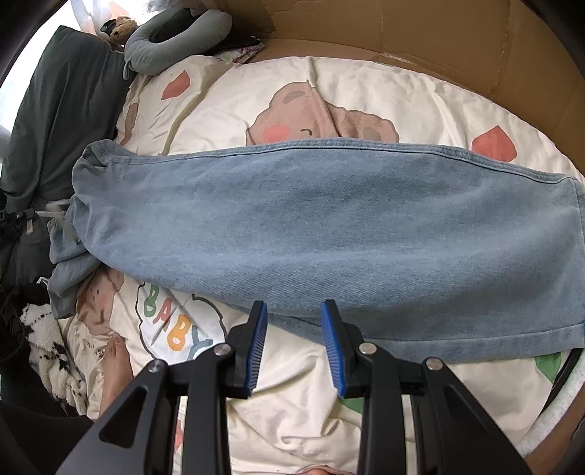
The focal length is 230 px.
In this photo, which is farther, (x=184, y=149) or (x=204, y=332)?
(x=184, y=149)

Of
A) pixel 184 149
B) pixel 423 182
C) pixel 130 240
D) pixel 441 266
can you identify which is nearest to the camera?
pixel 441 266

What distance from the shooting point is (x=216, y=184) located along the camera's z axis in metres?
0.238

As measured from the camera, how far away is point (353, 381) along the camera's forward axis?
62mm

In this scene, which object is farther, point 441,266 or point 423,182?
point 423,182

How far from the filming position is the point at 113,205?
28.8 centimetres

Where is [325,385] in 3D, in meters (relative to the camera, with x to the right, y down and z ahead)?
(0.028, 0.126, 0.160)

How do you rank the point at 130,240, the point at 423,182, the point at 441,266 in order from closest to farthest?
1. the point at 441,266
2. the point at 423,182
3. the point at 130,240

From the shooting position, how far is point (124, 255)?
21.5 centimetres

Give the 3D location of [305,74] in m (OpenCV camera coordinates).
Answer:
(0.019, -0.251, 0.280)

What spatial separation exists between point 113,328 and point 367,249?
0.394m

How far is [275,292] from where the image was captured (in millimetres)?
152

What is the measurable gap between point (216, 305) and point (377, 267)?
16.5cm

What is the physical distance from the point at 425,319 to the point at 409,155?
14.5cm

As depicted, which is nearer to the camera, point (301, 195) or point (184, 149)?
point (301, 195)

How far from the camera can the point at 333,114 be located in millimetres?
241

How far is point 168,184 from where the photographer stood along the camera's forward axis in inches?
10.56

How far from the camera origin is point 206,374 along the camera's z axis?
0.059m

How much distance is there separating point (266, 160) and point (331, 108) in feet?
0.369

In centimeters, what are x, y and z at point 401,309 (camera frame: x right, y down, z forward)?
(7.2, 4.7, 13.0)

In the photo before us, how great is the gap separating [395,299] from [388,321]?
0.022 meters

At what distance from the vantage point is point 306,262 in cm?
15.6

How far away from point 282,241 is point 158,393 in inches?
6.17
